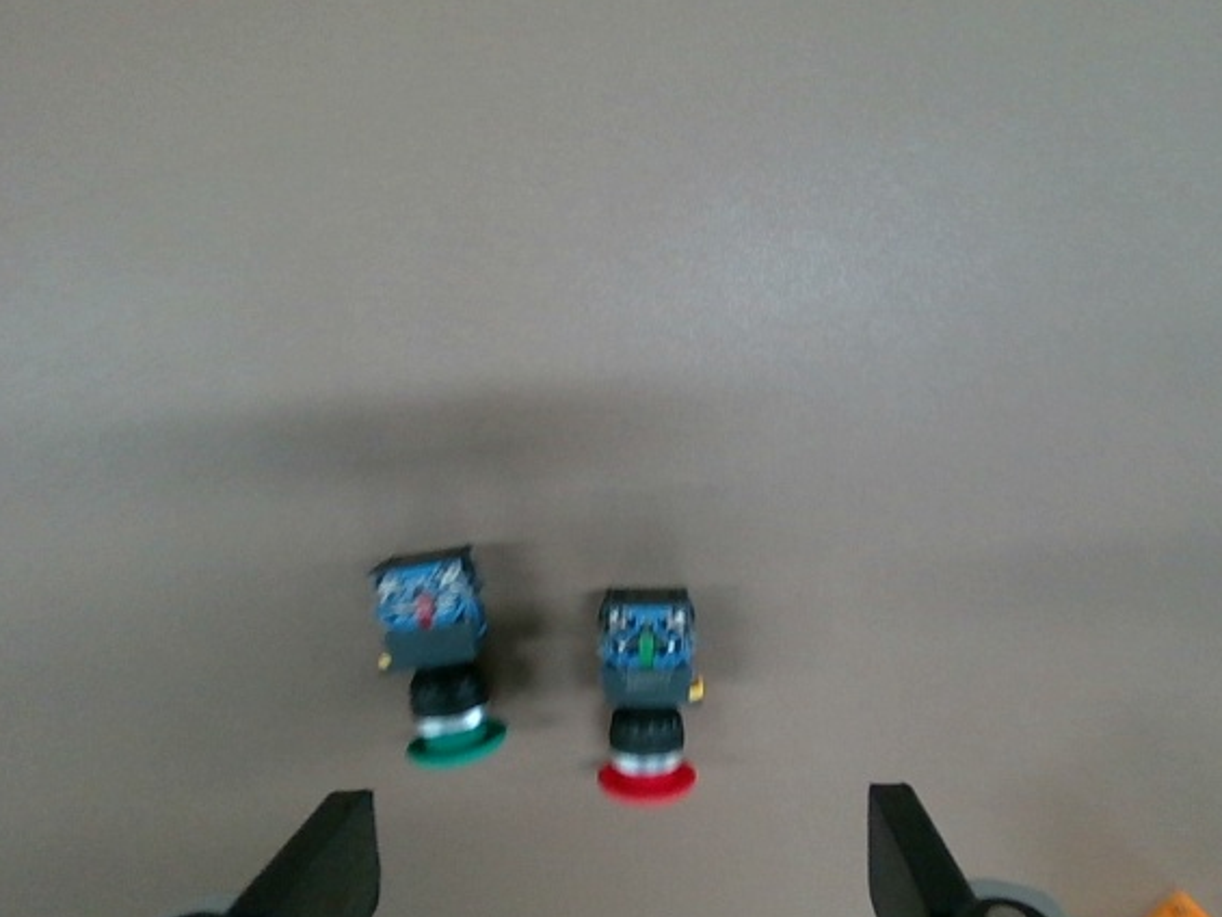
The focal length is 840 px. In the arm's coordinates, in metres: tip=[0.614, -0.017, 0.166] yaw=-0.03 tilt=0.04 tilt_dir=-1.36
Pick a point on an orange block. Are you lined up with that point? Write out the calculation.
Orange block: at (1179, 913)
Spot straight below the gripper: (641, 589)
Offset right in the picture ≈ 0.229 m
Offset up in the picture ≈ -0.152 m
Picture right, in the arm's axes = (cos(yaw), sin(yaw)) = (cos(-0.03), sin(-0.03)) = (1.000, -0.030)
Picture up, in the arm's axes = (-sin(yaw), cos(yaw)) = (0.030, 1.000)
Move = offset right * picture right + offset up * picture up = 0.229 * (1.000, -0.030) + (-0.152) * (0.030, 1.000) = (0.224, -0.159) m
New position = tip + move = (0.614, -0.017) + (0.224, -0.159) = (0.838, -0.176) m
Length of the move = sqrt(0.224^2 + (-0.159)^2) = 0.275 m
Lined up (within 0.02 m)? 0.275 >= 0.02, so no
